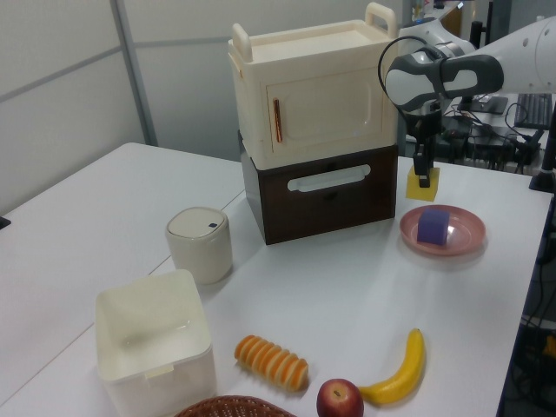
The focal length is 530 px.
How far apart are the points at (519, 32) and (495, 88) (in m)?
0.084
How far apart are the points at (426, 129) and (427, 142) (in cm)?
3.7
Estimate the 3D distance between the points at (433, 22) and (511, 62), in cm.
27.5
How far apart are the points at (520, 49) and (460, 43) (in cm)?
21.8
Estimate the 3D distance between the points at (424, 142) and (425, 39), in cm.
22.0
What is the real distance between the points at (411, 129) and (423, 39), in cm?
19.5
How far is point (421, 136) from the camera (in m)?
1.124
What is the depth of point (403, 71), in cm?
93.7
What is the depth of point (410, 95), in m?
0.944
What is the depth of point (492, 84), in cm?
80.0
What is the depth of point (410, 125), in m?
1.128
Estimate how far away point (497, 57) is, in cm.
78.7
